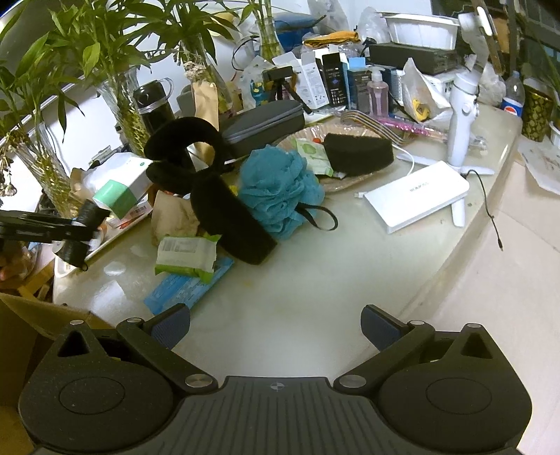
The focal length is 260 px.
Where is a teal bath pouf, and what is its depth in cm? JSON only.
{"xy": [280, 189], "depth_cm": 33.0}
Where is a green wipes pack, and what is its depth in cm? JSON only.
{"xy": [185, 252], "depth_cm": 34.4}
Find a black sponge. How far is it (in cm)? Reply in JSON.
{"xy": [356, 154], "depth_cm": 40.2}
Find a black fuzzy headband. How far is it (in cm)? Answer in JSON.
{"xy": [217, 195], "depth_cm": 32.5}
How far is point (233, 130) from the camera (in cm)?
51.4
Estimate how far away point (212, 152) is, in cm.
53.2
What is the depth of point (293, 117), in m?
0.530
